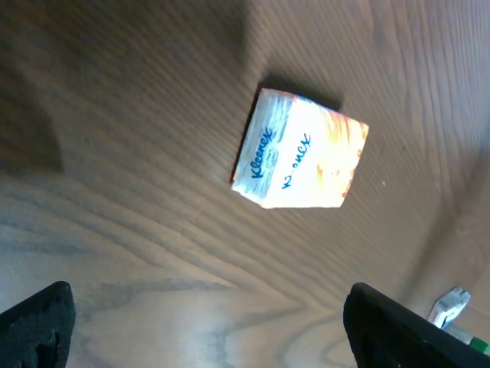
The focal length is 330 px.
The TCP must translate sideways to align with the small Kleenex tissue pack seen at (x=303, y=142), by 4.5cm to the right.
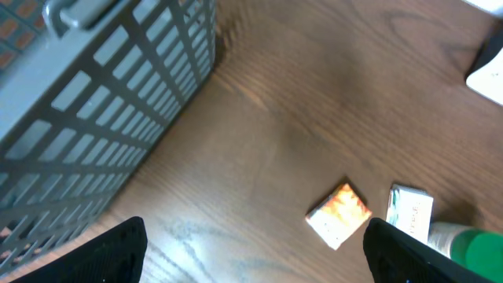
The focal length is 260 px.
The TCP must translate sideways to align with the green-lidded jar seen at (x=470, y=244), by 25.1cm to the right.
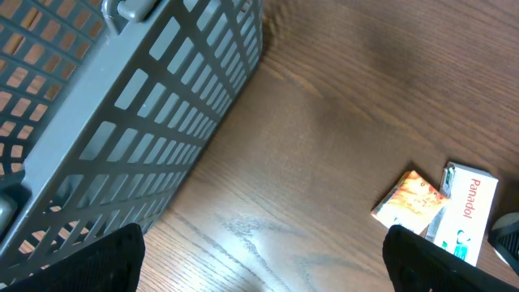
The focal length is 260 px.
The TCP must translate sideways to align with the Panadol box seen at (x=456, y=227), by 24.7cm to the right.
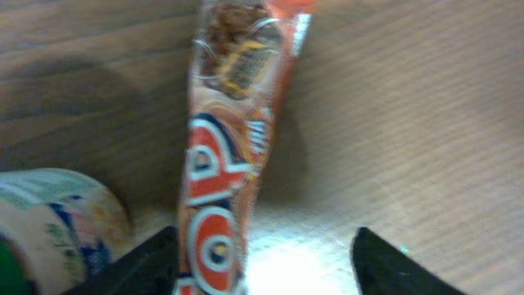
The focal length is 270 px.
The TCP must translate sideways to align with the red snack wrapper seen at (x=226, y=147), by 1.3cm to the left.
